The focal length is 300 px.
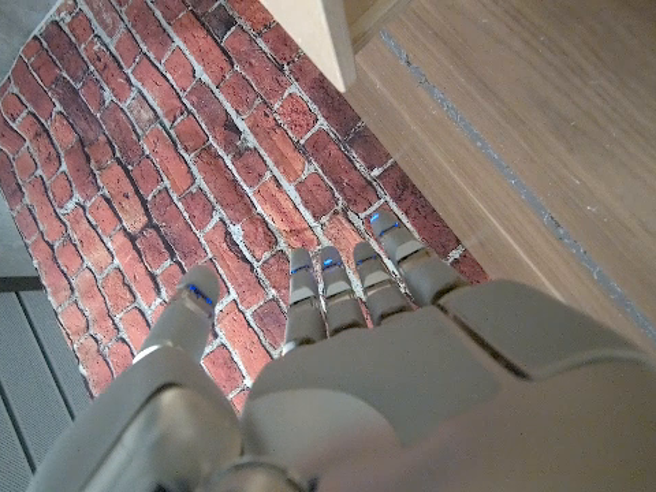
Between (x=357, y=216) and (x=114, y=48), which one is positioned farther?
(x=114, y=48)

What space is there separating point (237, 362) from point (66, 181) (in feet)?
2.007

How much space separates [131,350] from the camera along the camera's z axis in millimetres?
635

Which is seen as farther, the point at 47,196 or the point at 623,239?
the point at 47,196

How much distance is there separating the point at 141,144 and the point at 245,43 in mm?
322

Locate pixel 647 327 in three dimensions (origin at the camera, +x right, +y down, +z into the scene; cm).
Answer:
(25.3, 6.0, 26.7)

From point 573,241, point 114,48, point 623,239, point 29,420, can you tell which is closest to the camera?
point 623,239

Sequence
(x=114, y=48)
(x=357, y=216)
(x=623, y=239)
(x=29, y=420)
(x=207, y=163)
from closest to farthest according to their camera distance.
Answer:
(x=623, y=239) → (x=357, y=216) → (x=207, y=163) → (x=114, y=48) → (x=29, y=420)

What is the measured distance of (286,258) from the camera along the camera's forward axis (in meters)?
0.595

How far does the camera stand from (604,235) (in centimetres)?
24.1

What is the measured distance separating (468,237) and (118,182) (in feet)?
2.460

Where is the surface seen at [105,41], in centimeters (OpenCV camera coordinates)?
(-57.1, -48.0, 73.9)

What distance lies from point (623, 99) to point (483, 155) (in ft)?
0.472

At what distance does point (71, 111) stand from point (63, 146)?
8.8 centimetres

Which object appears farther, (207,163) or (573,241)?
(207,163)

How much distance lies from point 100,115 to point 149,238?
0.343m

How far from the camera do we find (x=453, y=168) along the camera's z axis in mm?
388

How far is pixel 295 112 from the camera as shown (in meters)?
0.630

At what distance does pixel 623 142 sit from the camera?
183 millimetres

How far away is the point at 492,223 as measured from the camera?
38.9 cm

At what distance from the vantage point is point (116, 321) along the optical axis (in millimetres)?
648

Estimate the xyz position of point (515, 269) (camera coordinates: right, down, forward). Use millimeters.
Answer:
(239, 29, 416)

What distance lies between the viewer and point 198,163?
2.155ft
